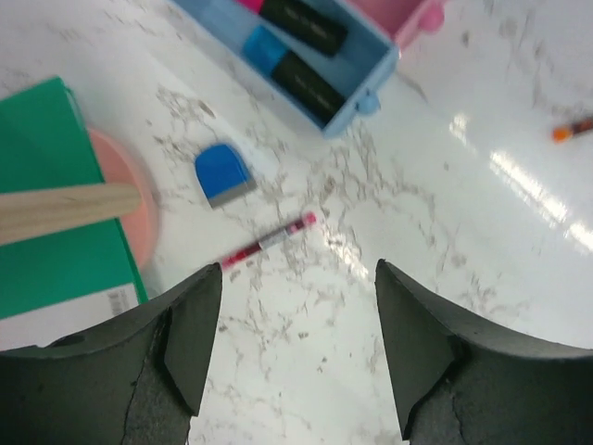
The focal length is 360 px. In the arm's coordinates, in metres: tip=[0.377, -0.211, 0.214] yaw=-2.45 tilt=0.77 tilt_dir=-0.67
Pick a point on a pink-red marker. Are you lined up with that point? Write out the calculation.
Pink-red marker: at (279, 235)
Spot straight below the gripper: (340, 216)
Gap right in the picture ≈ -0.057 m
Gap up in the picture ≈ -0.019 m
Picture right, in the arm's axes = (cos(yaw), sin(yaw)) = (cos(-2.45), sin(-2.45)) = (-0.770, -0.638)
Picture up, in the arm's axes = (-sin(yaw), cos(yaw)) = (0.638, -0.770)
Move = gap right × picture right + gap up × picture up = -0.057 × (-0.770, -0.638) + (-0.019) × (0.638, -0.770) = (0.032, 0.051) m
Goal = tip + move = (0.377, -0.211) + (0.032, 0.051) = (0.409, -0.160) m
Distance to move = √(0.032² + 0.051²) = 0.060 m
Lined up (within 0.02 m)? 0.060 ≥ 0.02, so no
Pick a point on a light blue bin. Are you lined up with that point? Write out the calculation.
Light blue bin: at (367, 57)
Spot straight below the gripper: (340, 216)
Gap right in the picture ≈ 0.022 m
Gap up in the picture ≈ 0.136 m
Picture right, in the arm's axes = (cos(yaw), sin(yaw)) = (cos(-2.45), sin(-2.45)) = (-0.770, -0.638)
Picture up, in the arm's axes = (-sin(yaw), cos(yaw)) = (0.638, -0.770)
Move = gap right × picture right + gap up × picture up = 0.022 × (-0.770, -0.638) + 0.136 × (0.638, -0.770) = (0.070, -0.119) m
Goal = tip + move = (0.377, -0.211) + (0.070, -0.119) = (0.447, -0.330) m
Distance to move = √(0.070² + (-0.119)²) = 0.138 m
Lined up (within 0.02 m)? 0.138 ≥ 0.02, so no
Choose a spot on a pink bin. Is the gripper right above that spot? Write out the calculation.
Pink bin: at (394, 20)
Spot straight below the gripper: (340, 216)
Gap right in the picture ≈ 0.044 m
Gap up in the picture ≈ 0.165 m
Picture right, in the arm's axes = (cos(yaw), sin(yaw)) = (cos(-2.45), sin(-2.45)) = (-0.770, -0.638)
Picture up, in the arm's axes = (-sin(yaw), cos(yaw)) = (0.638, -0.770)
Move = gap right × picture right + gap up × picture up = 0.044 × (-0.770, -0.638) + 0.165 × (0.638, -0.770) = (0.071, -0.155) m
Goal = tip + move = (0.377, -0.211) + (0.071, -0.155) = (0.448, -0.366) m
Distance to move = √(0.071² + (-0.155)²) = 0.170 m
Lined up (within 0.02 m)? 0.170 ≥ 0.02, so no
